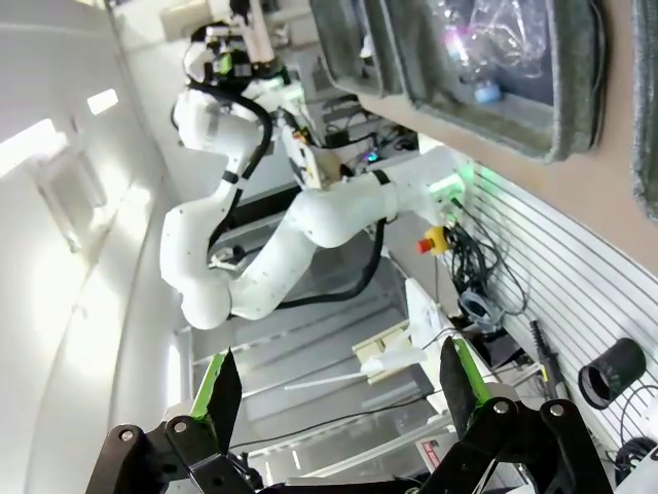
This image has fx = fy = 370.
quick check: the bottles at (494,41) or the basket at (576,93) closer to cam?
The basket.
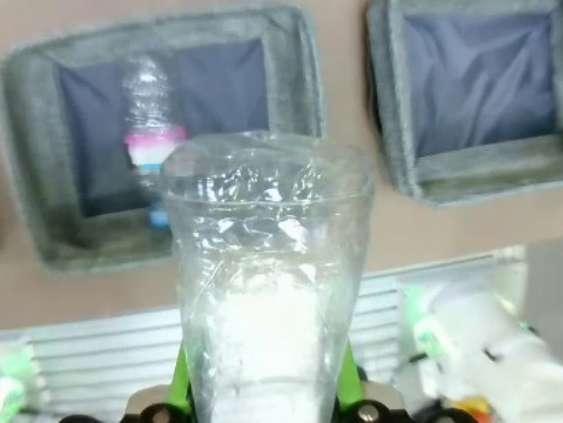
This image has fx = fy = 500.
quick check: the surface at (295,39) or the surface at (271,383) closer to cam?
The surface at (271,383).
